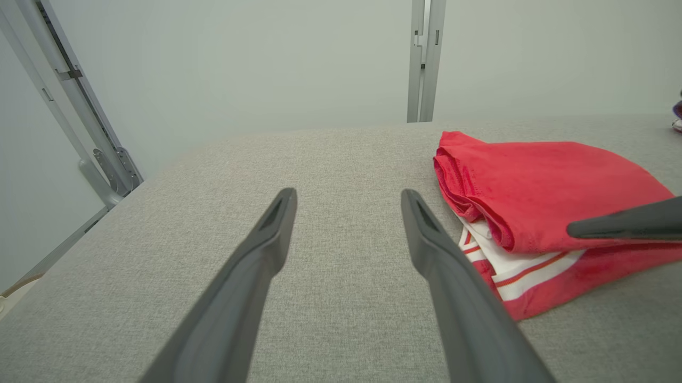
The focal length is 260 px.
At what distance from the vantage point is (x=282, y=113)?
81.4 centimetres

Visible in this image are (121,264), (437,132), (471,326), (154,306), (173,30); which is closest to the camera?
(471,326)

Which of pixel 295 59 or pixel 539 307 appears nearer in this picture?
pixel 539 307

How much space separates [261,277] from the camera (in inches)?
2.91

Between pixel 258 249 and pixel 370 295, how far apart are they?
157 millimetres

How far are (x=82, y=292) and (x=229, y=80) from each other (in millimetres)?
672

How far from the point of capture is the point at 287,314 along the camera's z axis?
0.203 meters

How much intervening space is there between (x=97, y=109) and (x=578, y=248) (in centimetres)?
119.3

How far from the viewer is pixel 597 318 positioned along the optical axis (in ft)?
0.585

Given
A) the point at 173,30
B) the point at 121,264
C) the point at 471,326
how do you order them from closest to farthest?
1. the point at 471,326
2. the point at 121,264
3. the point at 173,30

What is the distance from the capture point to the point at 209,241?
26.9cm

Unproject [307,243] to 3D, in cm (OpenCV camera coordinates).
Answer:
(-3.2, 5.9, 25.4)

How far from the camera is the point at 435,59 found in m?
0.705

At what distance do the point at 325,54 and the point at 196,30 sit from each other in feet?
1.170

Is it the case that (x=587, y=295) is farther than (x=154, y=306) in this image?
No

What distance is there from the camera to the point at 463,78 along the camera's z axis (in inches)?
28.64

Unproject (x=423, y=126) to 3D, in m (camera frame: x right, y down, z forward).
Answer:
(0.151, -0.104, 0.470)

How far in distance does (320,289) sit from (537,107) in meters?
0.878

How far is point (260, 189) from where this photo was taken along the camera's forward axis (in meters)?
0.335

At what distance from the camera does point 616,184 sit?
23.2 centimetres

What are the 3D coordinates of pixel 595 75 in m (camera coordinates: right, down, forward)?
(0.726, -0.309, 0.703)

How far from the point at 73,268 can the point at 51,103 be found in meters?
0.770

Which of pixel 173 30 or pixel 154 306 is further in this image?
pixel 173 30
